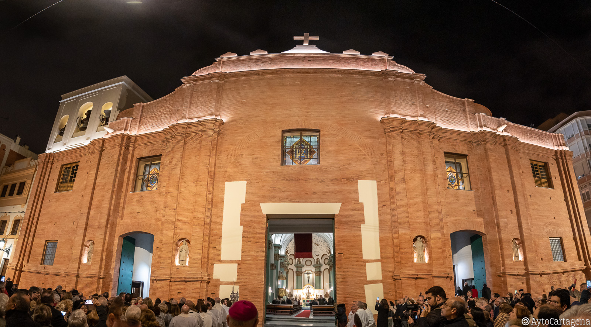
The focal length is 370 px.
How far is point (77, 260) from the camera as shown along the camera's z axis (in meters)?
16.8

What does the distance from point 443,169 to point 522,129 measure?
6280 millimetres

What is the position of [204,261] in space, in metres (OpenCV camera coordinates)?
(-3.58, 3.89, 14.79)

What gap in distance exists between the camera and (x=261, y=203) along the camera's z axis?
50.7 ft

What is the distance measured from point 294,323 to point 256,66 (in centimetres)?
1182

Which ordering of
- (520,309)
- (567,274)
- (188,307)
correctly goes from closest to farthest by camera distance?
(520,309) < (188,307) < (567,274)

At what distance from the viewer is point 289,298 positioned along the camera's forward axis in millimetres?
30000

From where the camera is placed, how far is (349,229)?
49.2 feet

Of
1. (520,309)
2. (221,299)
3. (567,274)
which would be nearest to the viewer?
(520,309)

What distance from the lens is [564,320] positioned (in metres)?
2.54

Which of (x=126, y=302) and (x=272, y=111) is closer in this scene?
(x=126, y=302)

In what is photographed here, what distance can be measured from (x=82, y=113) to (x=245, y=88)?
37.8 ft

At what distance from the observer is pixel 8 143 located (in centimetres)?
3048

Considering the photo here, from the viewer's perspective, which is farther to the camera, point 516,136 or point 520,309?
point 516,136

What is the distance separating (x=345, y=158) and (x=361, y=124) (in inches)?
72.9

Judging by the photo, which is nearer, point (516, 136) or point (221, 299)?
point (221, 299)

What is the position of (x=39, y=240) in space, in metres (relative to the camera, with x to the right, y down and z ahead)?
(-13.00, 3.93, 19.03)

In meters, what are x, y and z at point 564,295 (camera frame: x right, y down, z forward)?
(3.73, 1.83, 5.20)

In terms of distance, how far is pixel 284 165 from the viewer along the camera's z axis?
15938mm

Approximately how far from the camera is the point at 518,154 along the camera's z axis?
61.1 feet

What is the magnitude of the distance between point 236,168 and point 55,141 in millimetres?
13071

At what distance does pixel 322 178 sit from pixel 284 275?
1808cm

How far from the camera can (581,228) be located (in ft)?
60.4
